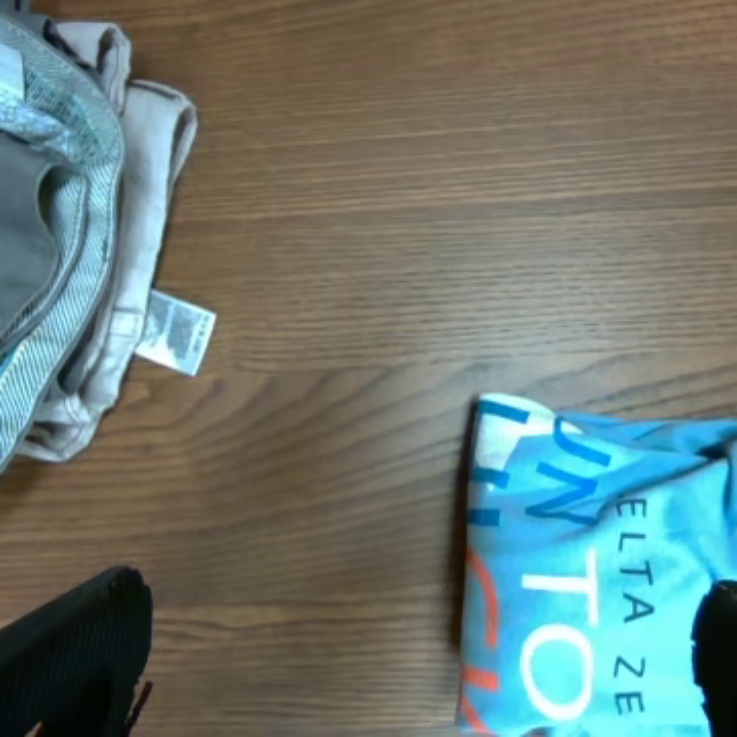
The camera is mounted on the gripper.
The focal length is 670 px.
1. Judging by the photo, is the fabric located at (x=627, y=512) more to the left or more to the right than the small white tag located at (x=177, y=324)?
right
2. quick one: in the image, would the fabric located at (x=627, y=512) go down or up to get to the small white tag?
up
